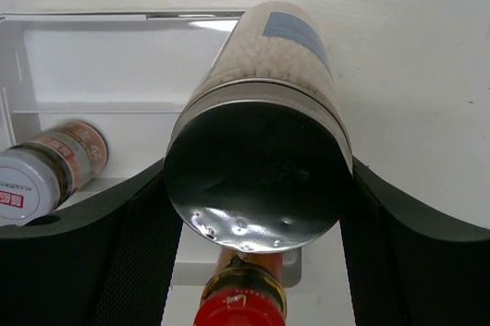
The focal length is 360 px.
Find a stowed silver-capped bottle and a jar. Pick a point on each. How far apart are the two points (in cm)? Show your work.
Stowed silver-capped bottle: pixel (258, 164), depth ≈ 11.2 cm
Jar: pixel (244, 296), depth ≈ 24.6 cm
Offset across the image ≈ 11.0 cm
Depth offset = 24.6 - 11.2 = 13.4 cm
Distance = sqrt(offset across the image^2 + depth offset^2) = sqrt(11.0^2 + 13.4^2) = 17.3 cm
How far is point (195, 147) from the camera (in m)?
0.111
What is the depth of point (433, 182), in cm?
36.8
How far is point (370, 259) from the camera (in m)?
0.092
